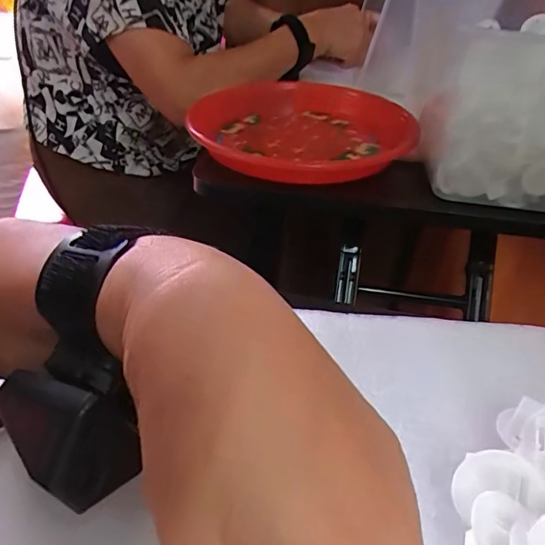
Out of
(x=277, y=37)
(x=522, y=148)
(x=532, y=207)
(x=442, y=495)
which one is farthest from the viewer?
(x=277, y=37)

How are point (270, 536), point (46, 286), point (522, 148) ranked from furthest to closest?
1. point (522, 148)
2. point (46, 286)
3. point (270, 536)

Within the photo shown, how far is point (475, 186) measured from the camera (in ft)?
1.391

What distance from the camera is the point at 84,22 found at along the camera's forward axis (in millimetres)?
604

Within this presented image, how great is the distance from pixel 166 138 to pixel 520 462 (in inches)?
27.93

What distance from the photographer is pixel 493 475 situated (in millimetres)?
183

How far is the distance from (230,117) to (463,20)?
0.345m

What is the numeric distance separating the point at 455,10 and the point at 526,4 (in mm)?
92

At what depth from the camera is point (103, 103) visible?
2.358 ft

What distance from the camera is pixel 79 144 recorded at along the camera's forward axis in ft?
2.432

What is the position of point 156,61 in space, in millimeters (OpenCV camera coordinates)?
(-140, -255, 575)

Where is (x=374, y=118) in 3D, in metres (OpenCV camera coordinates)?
(0.117, -0.176, 0.545)

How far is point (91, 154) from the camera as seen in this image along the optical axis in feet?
2.451

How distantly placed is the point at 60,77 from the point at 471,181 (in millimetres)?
610

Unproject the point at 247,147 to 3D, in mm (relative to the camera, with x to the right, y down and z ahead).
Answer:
(-26, -131, 500)

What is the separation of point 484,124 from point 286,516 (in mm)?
367

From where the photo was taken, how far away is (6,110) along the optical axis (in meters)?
1.227

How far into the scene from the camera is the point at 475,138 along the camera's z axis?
1.306ft

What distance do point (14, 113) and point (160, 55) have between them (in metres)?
0.848

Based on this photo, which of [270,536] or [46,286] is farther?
[46,286]

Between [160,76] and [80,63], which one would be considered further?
[80,63]

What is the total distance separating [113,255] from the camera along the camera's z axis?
0.546 feet

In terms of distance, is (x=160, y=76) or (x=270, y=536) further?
(x=160, y=76)
